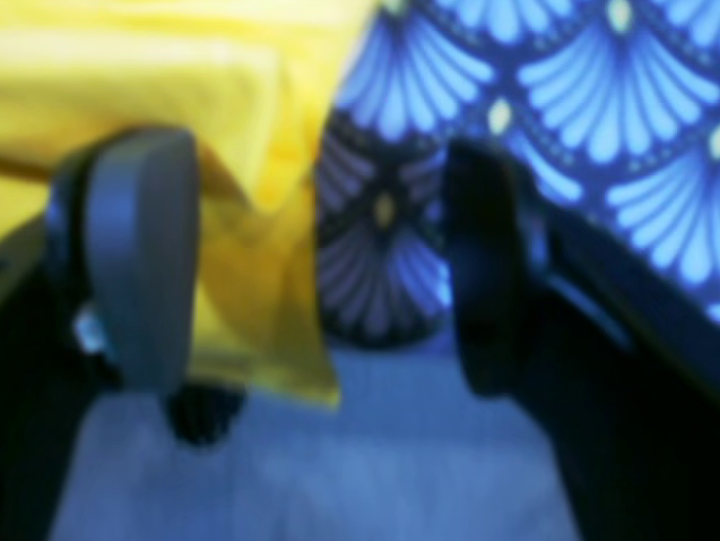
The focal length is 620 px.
What's the distance from my viewpoint to the point at (x=434, y=178)? Use meters.
0.117
Between the point at (x=331, y=63) and the point at (x=668, y=312), which is at greater depth?
point at (x=331, y=63)
Using depth, how far is the point at (x=11, y=0) from the point at (x=52, y=138)? Use meters.
0.028
How far back from the lens is the point at (x=552, y=92)? Use meters.
0.112
What's the camera's distance to the point at (x=256, y=225)? Use meters.
0.109
